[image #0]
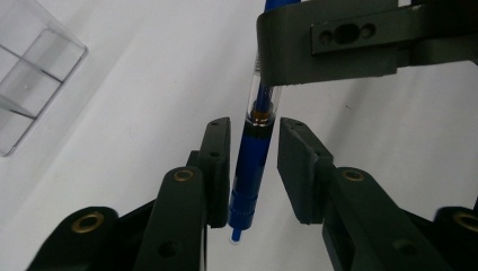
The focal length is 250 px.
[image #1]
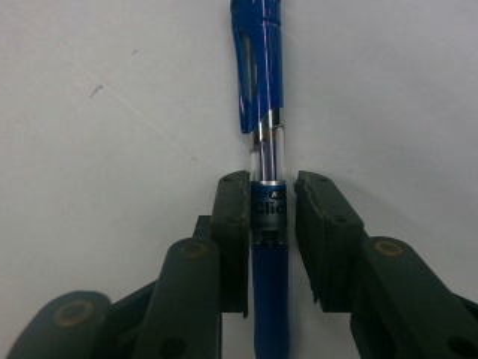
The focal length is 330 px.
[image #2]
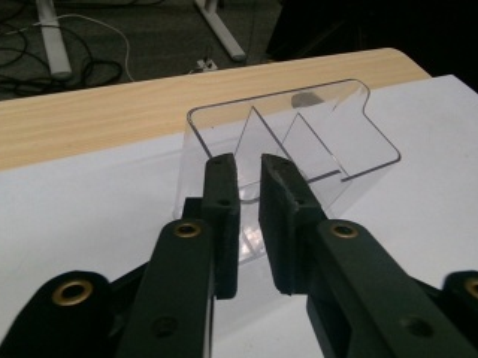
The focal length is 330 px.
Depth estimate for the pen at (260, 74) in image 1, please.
The pen at (260, 74) in image 1 lies at roughly 86 mm from the camera.
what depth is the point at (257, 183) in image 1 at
The camera is separated from the point at (257, 183) in image 1 by 89 mm.
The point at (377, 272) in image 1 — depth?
Looking through the camera, the point at (377, 272) in image 1 is about 60 mm away.
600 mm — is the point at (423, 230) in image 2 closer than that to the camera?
yes
